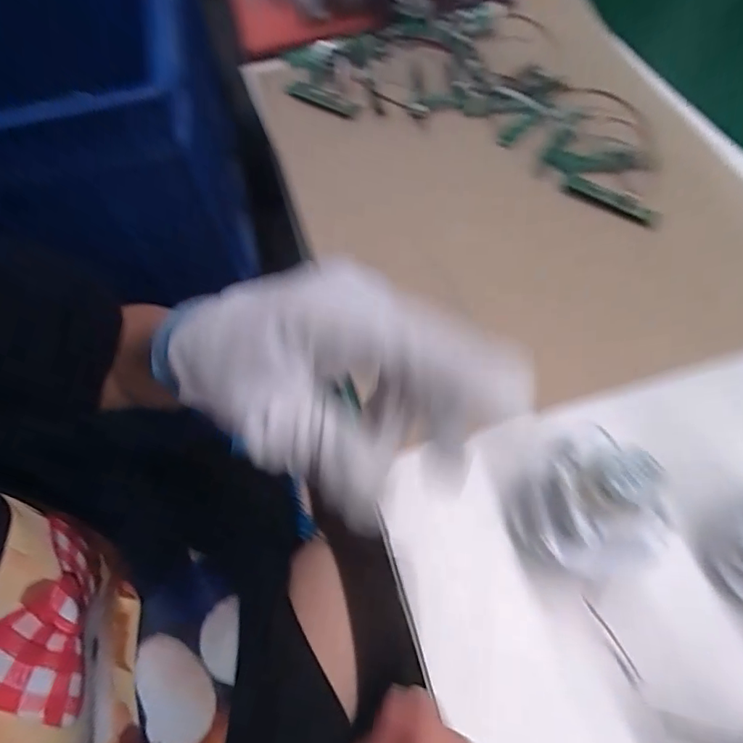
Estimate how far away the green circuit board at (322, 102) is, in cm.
44.7
